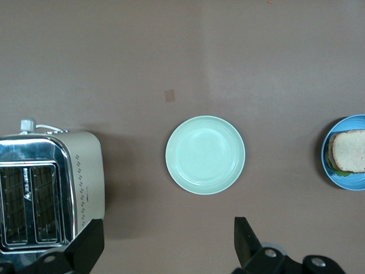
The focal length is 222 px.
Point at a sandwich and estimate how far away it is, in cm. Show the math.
Position in the image: (348, 149)
Endpoints: (344, 131), (344, 176)
Size in the image = 176 - 131 = 45 px
Physical size ~ 11.6 cm
Distance from the camera = focal length * physical size / size in the image = 222 * 11.6 / 45 = 57.2 cm
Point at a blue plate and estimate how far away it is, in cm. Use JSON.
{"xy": [344, 181], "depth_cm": 58.0}
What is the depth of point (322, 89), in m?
0.572
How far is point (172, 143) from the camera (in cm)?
55.2
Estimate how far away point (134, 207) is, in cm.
58.0
